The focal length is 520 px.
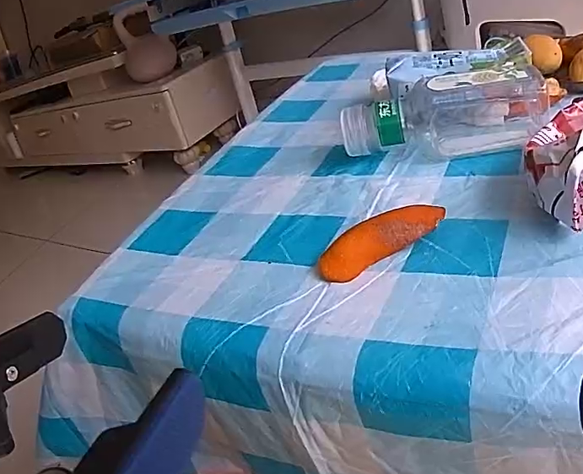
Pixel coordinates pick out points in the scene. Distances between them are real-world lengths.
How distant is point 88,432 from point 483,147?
0.402 metres

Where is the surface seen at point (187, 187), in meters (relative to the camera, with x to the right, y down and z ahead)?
(-0.095, -0.044, 0.464)

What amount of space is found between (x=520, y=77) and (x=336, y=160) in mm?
165

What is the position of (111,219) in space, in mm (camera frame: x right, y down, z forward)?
(-560, -53, 1544)

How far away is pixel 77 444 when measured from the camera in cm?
41.7

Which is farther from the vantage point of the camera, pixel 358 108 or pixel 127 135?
pixel 127 135

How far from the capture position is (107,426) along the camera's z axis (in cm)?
39.6

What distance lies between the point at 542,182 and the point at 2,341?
0.905 ft

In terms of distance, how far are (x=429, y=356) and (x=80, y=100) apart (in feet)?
5.918

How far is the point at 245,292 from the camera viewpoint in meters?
0.308

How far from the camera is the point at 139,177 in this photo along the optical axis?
1756 mm

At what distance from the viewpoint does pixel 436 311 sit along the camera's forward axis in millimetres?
250

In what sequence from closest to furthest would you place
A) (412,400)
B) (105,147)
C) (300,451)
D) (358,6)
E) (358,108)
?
(412,400), (300,451), (358,108), (358,6), (105,147)

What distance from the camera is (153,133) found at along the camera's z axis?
1.578 metres

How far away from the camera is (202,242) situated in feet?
1.228

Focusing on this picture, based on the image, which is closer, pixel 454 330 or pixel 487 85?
pixel 454 330

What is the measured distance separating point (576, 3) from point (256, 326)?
100.6 centimetres

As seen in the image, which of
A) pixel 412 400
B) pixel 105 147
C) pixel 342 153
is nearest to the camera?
pixel 412 400

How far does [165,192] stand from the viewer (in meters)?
1.588

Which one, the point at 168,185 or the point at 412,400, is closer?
the point at 412,400

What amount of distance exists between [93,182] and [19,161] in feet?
2.363

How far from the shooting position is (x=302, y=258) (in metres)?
0.326

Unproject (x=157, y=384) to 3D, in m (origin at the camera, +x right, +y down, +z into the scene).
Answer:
(-0.090, 0.094, 0.324)
